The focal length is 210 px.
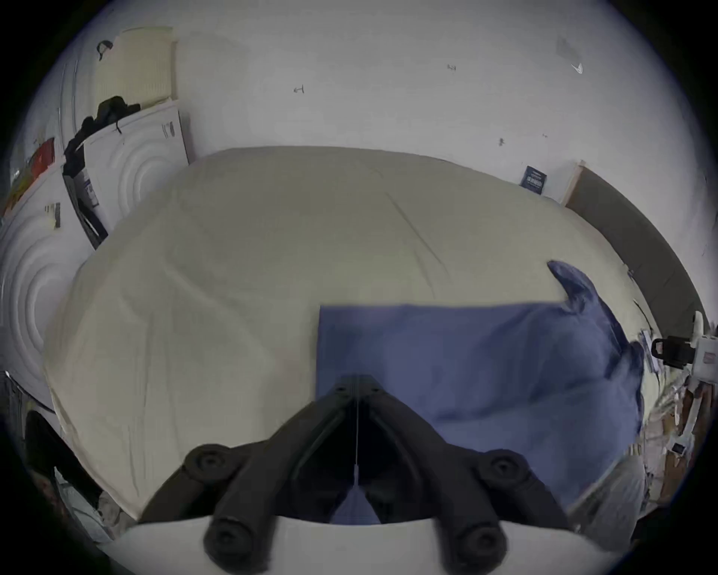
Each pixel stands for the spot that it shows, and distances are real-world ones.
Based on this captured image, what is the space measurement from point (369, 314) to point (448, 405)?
0.125 meters

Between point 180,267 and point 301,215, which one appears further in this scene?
point 301,215

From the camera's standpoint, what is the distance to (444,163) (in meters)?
0.786

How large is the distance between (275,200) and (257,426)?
0.392 meters

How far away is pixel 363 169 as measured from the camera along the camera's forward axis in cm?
56.1

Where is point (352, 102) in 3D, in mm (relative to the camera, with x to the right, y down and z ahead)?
(-29, -799, 683)

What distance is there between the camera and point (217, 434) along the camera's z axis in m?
0.133

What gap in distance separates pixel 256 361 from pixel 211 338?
6.4cm

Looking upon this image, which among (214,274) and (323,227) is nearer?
(214,274)

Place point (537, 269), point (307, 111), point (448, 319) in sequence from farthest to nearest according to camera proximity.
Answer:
point (307, 111) → point (537, 269) → point (448, 319)

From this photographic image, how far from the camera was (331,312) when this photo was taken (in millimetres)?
230

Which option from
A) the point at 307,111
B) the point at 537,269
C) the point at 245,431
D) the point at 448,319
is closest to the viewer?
the point at 245,431

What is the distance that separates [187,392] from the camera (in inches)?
5.92

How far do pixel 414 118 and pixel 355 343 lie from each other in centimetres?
98.7

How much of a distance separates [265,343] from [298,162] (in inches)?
23.91

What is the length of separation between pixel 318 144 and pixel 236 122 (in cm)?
44.4

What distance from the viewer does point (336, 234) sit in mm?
323

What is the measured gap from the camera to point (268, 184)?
44.7 cm

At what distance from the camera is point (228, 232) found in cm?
31.1

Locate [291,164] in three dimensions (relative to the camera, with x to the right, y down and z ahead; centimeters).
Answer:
(-21.4, -39.1, 57.4)

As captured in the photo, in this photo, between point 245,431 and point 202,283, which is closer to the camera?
point 245,431

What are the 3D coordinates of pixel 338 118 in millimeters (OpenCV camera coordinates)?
(-91, -749, 740)

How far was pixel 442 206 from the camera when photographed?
1.418ft
